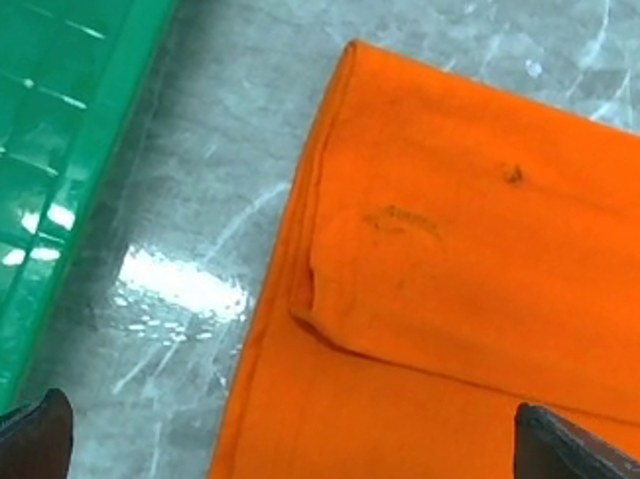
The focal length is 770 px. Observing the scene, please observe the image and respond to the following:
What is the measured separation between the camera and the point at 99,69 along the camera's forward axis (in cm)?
29.2

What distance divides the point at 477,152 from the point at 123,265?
143 millimetres

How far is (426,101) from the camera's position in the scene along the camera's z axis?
306 mm

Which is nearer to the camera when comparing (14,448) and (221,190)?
(14,448)

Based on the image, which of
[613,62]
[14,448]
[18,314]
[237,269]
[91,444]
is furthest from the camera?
[613,62]

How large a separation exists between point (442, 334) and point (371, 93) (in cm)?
9.5

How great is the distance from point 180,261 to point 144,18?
0.293ft

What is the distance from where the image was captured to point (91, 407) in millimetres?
273

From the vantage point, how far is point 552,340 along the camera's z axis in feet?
0.990

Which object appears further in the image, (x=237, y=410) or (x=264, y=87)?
(x=264, y=87)

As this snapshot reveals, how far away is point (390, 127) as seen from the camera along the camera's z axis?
30.2 cm

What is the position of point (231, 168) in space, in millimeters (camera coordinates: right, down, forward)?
(-34, -26, 297)

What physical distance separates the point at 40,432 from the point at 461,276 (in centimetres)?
19.9

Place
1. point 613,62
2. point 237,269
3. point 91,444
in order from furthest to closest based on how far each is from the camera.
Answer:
point 613,62 → point 237,269 → point 91,444

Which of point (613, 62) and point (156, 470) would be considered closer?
point (156, 470)

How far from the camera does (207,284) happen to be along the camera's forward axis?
0.944ft

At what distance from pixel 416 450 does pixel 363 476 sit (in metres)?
0.023

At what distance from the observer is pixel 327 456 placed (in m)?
0.280

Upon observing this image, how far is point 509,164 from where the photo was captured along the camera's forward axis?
1.017 ft

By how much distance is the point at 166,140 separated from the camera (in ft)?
0.967

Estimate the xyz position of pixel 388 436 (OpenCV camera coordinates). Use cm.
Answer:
(2.6, 7.4, 28.5)

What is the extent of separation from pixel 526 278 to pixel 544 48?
98 millimetres

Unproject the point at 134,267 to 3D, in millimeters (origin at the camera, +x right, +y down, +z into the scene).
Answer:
(-68, 10, 284)
